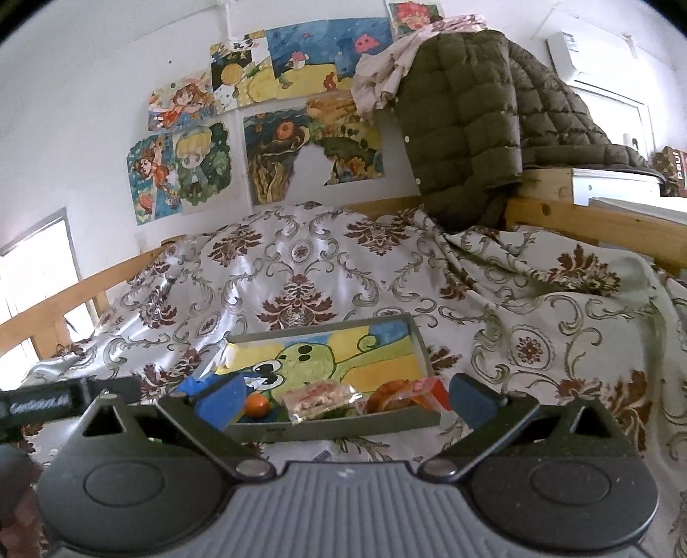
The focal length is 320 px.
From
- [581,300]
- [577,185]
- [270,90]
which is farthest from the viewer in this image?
[270,90]

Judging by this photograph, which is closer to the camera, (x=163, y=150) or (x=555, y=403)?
(x=555, y=403)

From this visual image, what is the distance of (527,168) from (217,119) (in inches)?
43.57

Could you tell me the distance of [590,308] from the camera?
0.326 m

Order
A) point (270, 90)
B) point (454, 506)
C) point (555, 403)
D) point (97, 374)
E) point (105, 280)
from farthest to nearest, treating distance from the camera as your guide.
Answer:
point (270, 90), point (105, 280), point (97, 374), point (555, 403), point (454, 506)

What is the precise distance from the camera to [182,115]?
39.89 inches

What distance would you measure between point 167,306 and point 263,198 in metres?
0.633

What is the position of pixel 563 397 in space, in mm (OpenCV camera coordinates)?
(243, 112, 286)

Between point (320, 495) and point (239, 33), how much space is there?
4.895 ft

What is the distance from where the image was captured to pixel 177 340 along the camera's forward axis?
600 millimetres

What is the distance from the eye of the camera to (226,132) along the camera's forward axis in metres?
1.066

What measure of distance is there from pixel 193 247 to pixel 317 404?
35.86 inches

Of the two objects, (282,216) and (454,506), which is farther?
(282,216)

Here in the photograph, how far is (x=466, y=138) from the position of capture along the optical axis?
706 mm

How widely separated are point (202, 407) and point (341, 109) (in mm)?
1240

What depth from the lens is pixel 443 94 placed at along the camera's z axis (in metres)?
0.704

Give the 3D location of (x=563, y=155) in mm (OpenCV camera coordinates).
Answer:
(531, -352, 595)

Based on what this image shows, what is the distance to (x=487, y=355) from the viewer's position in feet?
1.317

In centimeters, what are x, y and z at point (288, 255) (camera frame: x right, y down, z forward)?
(-14.4, -10.3, 76.3)

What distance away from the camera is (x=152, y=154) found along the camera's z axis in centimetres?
106.0

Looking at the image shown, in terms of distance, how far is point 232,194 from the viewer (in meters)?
1.147

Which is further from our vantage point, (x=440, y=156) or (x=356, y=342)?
(x=440, y=156)

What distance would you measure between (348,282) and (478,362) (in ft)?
1.239
